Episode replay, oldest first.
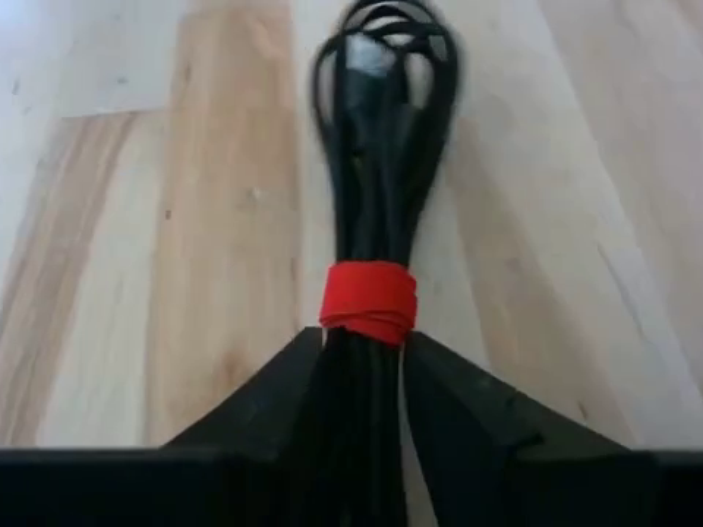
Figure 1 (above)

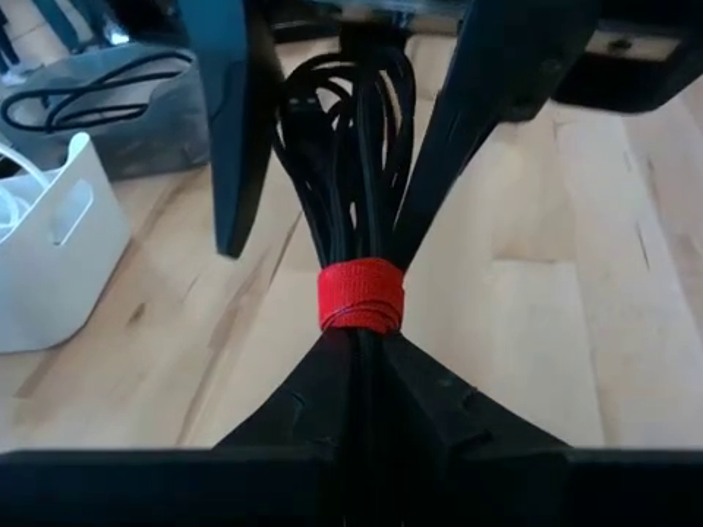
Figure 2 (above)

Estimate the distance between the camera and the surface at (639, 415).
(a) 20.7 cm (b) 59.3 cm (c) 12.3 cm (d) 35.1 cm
(a)
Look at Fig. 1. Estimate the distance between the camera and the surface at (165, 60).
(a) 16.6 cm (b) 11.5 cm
(a)
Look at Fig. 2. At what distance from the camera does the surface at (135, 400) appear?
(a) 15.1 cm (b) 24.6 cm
(b)
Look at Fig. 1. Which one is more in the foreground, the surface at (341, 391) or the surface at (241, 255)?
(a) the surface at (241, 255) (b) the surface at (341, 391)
(b)
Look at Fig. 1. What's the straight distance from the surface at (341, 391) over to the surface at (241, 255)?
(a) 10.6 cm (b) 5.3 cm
(b)
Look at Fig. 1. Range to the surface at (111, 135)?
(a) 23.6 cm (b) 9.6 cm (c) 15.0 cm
(c)
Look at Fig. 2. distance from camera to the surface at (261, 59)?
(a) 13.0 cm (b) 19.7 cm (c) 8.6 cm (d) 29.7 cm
(a)
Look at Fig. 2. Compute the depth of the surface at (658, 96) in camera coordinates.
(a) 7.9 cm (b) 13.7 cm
(b)
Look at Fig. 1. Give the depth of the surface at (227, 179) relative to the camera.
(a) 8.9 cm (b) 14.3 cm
(b)
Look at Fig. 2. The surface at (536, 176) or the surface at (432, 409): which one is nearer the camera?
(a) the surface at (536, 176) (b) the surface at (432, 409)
(b)
